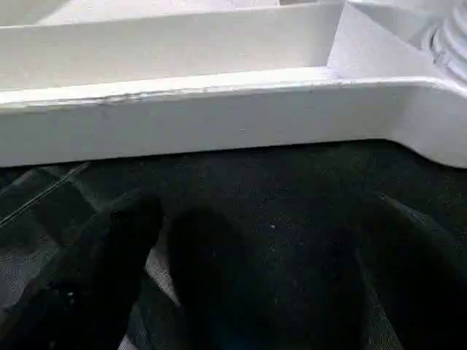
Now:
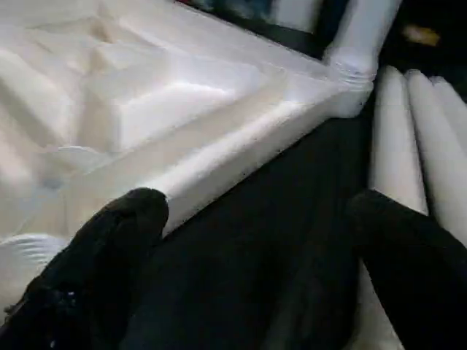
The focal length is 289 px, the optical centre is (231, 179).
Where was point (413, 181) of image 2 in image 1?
out of view
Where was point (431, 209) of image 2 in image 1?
out of view
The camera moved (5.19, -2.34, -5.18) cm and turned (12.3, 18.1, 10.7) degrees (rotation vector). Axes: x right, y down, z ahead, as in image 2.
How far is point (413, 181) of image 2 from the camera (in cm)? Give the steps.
In image 1: out of view, so can't triangulate
Estimated depth ≈ 20.8 cm
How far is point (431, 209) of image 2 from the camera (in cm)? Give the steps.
In image 1: out of view, so can't triangulate
Estimated depth ≈ 20.7 cm
